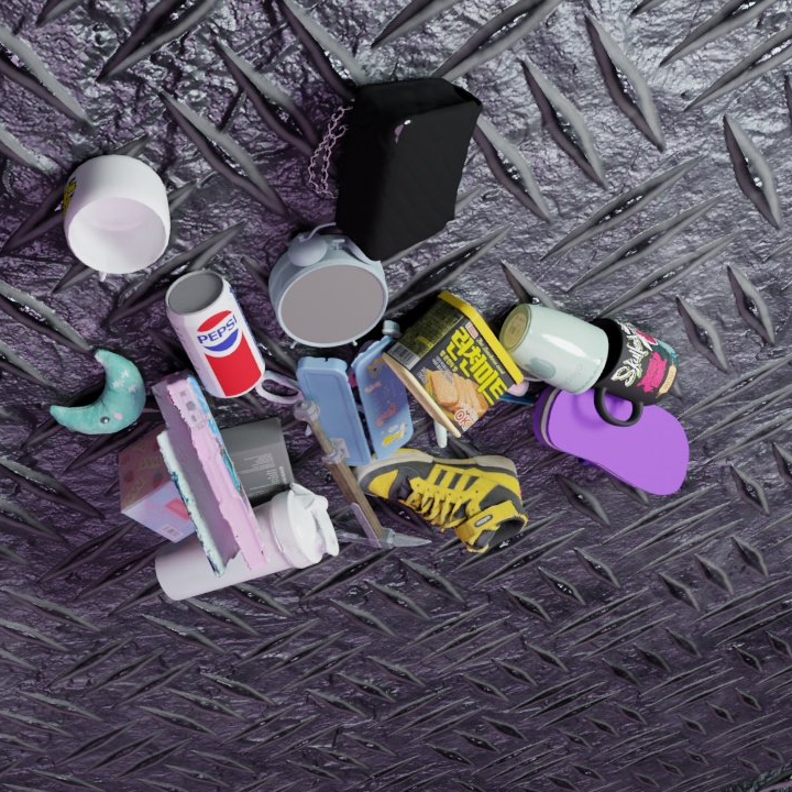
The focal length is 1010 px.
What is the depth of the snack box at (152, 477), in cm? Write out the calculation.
Edge pixels: (146, 434), (180, 540)
Physical span ≈ 13.2 cm
Span in pixels = √((180 - 146)² + (540 - 434)²) = 111 px
Depth = focal length × physical span / span in pixels = 1010 × 13.2 / 111 = 120.1 cm
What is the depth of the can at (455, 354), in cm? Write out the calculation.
Edge pixels: (413, 321), (489, 408)
Physical span ≈ 12.8 cm
Span in pixels = √((489 - 413)² + (408 - 321)²) = 116 px
Depth = focal length × physical span / span in pixels = 1010 × 12.8 / 116 = 111.4 cm
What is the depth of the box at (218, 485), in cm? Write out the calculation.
Edge pixels: (169, 375), (249, 568)
Physical span ≈ 23.1 cm
Span in pixels = √((249 - 169)² + (568 - 375)²) = 209 px
Depth = focal length × physical span / span in pixels = 1010 × 23.1 / 209 = 111.6 cm
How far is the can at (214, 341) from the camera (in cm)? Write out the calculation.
Edge pixels: (187, 273), (244, 394)
Physical span ≈ 14.0 cm
Span in pixels = √((244 - 187)² + (394 - 273)²) = 134 px
Depth = focal length × physical span / span in pixels = 1010 × 14.0 / 134 = 105.5 cm
